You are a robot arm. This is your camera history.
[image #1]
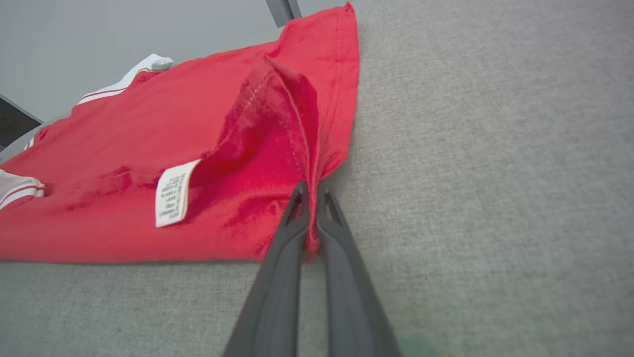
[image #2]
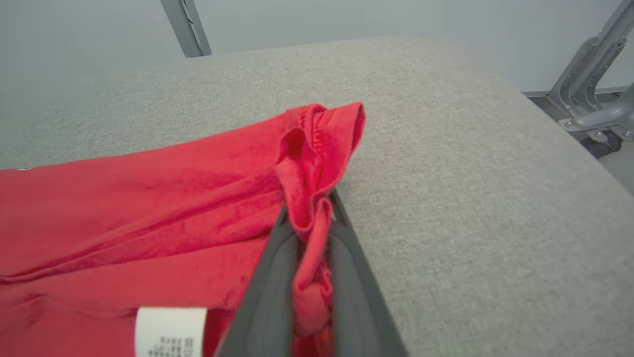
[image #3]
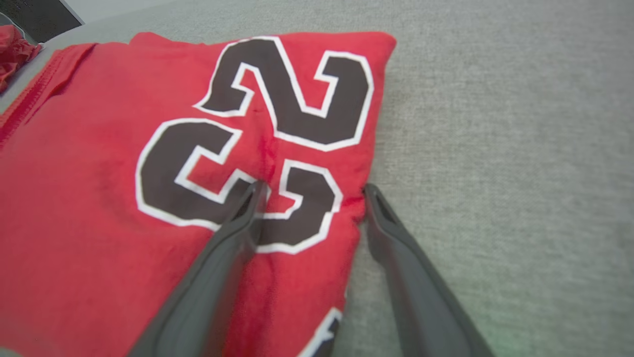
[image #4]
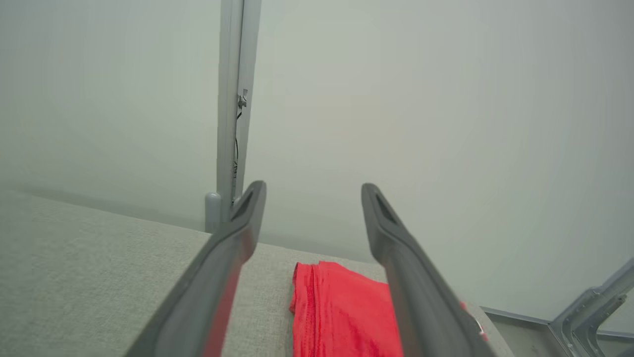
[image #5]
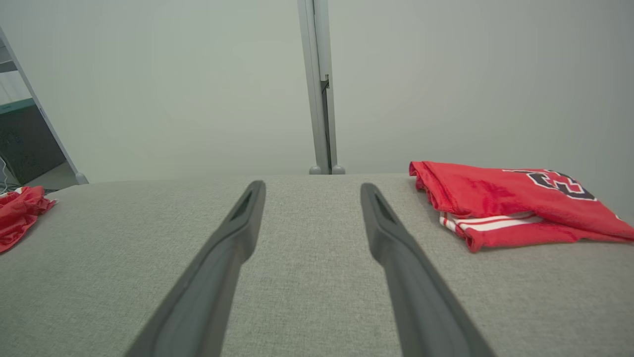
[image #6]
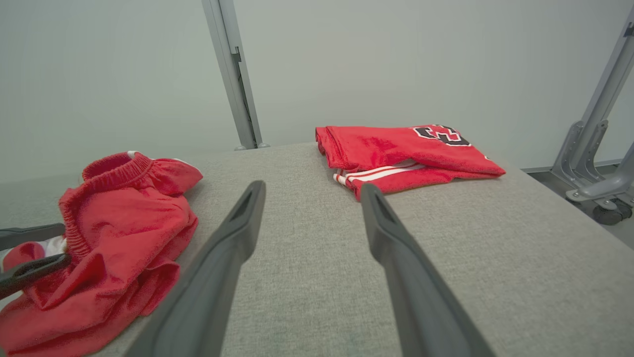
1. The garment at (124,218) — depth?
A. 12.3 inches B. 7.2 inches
B.
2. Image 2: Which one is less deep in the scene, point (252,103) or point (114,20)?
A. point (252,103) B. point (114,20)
A.
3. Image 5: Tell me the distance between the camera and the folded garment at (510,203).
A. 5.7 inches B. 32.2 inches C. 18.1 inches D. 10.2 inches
D.
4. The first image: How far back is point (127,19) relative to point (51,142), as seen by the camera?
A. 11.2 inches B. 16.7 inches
A.
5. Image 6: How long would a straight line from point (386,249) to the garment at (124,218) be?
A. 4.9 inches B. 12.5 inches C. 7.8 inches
C.
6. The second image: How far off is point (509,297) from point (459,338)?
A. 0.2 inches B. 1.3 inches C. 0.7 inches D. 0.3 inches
B.
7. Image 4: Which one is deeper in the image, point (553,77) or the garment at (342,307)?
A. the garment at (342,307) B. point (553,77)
B.
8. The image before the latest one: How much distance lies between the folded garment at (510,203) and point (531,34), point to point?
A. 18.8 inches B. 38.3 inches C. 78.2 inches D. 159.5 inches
A.
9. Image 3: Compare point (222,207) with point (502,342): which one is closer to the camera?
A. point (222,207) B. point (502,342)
B.
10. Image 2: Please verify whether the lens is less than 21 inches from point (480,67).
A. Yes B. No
A.
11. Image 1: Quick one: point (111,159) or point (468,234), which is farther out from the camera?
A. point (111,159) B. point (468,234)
A.
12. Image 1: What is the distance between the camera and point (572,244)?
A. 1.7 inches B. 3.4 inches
B.
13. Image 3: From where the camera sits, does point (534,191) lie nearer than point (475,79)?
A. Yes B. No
A.
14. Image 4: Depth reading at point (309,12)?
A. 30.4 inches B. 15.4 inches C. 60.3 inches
B.
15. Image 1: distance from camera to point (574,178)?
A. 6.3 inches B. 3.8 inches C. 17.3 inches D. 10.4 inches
B.
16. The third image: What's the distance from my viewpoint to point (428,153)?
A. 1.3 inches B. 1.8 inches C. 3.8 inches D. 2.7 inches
C.
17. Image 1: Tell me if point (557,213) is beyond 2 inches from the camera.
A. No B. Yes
B.
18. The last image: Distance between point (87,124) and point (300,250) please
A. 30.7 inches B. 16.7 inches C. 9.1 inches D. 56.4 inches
A.
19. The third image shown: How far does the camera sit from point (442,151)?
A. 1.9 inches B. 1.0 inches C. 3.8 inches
C.
